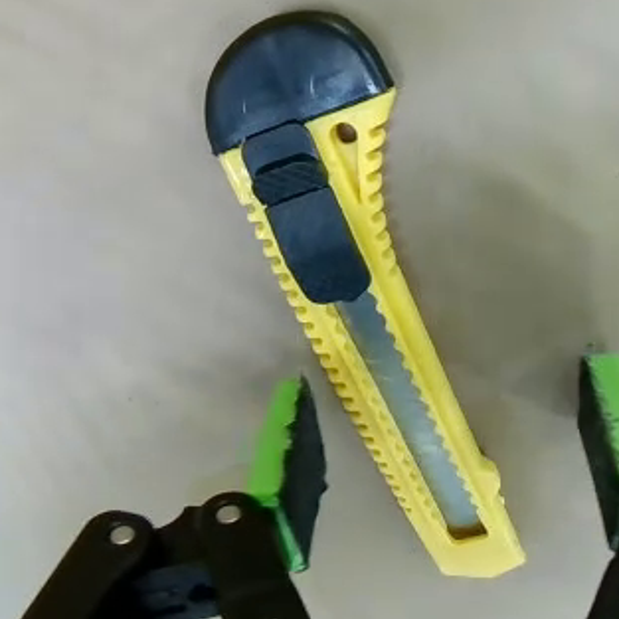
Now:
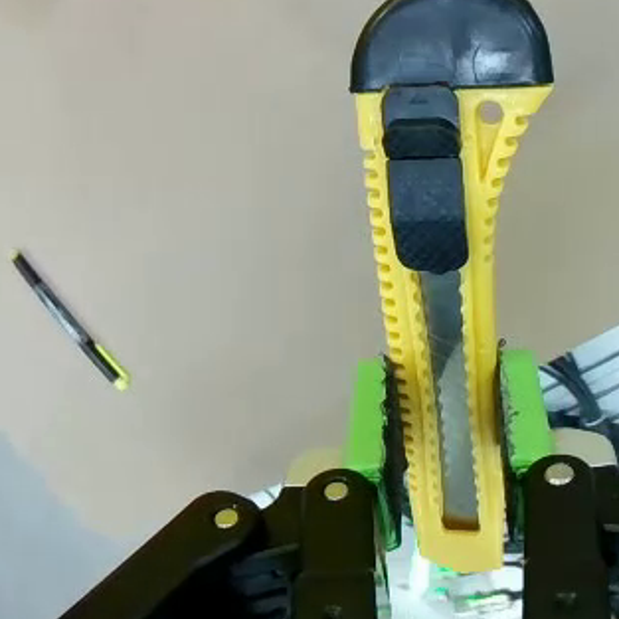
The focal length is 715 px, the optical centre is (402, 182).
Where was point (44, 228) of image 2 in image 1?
out of view
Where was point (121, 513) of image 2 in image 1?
out of view
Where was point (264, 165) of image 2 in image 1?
out of view
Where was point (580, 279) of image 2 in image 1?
out of view
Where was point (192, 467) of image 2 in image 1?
out of view
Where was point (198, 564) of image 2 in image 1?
on the gripper
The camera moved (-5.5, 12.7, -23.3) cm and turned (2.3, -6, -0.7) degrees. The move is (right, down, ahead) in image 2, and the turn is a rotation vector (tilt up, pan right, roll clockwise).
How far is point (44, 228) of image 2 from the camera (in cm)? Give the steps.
Same point in image 1: out of view, so can't triangulate
Depth ≈ 49.2 cm
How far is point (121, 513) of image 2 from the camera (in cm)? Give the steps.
Same point in image 1: out of view, so can't triangulate
Depth ≈ 57.2 cm
